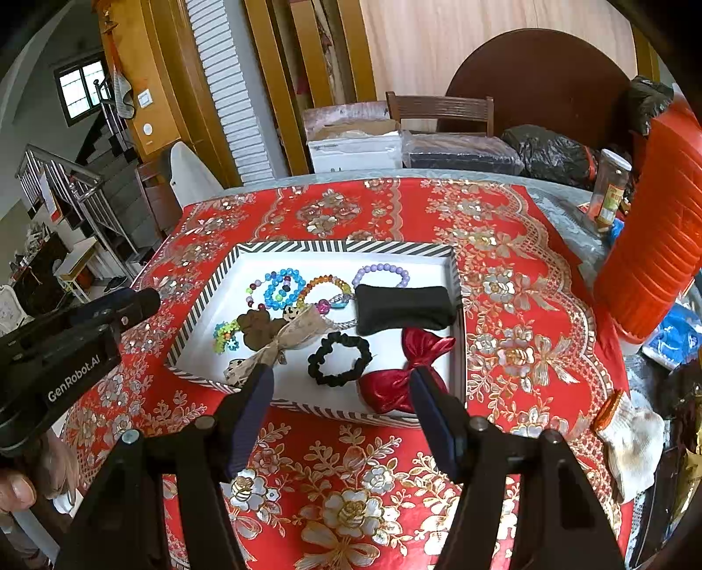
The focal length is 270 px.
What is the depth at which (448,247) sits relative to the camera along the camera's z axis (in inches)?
12.61

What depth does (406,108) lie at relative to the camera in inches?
28.26

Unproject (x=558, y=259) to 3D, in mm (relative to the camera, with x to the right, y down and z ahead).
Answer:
(344, -64, 315)

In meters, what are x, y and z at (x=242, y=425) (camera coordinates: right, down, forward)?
(-0.032, 0.043, 0.080)

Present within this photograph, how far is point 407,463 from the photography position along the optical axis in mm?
200

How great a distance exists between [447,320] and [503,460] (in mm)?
226

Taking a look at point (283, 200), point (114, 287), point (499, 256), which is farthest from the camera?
point (114, 287)

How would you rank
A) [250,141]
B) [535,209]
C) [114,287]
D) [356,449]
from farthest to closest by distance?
[114,287] → [250,141] → [535,209] → [356,449]

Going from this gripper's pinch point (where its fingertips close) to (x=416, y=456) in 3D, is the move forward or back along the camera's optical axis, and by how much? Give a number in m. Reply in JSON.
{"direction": "forward", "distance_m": 0.073}

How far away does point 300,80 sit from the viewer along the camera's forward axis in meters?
0.881

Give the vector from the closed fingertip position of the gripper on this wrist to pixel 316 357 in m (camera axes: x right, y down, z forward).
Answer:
(-0.025, 0.025, 0.153)

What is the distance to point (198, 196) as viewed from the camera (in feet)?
3.310

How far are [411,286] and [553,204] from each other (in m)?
0.443

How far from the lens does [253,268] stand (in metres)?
0.409

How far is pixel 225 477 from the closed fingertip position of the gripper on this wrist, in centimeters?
7.8

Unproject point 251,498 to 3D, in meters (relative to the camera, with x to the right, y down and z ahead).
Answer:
(-0.083, 0.187, 0.193)

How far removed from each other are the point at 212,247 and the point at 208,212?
0.195m

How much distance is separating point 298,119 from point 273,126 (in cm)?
19.7

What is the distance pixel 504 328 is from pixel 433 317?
9.3 cm

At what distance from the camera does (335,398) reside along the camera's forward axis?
9.91 inches

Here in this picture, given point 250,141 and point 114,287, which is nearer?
point 250,141

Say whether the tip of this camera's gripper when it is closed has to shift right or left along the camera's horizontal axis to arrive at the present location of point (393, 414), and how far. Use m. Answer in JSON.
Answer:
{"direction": "right", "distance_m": 0.047}

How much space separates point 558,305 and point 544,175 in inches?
22.09

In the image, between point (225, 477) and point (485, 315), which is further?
point (485, 315)

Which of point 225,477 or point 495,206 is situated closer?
point 225,477

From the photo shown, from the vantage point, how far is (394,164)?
2.105ft

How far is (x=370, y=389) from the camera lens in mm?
238
